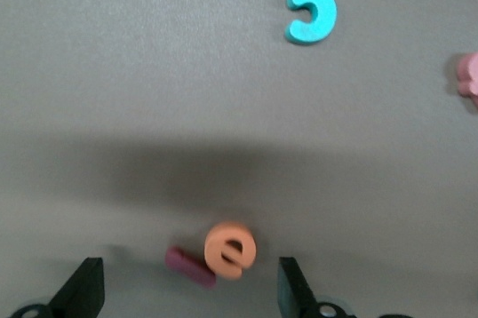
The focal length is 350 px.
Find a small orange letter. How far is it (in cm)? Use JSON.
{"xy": [226, 259], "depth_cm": 17.0}
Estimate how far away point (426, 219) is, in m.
0.177
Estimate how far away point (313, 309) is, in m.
0.110
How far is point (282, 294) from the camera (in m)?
0.140
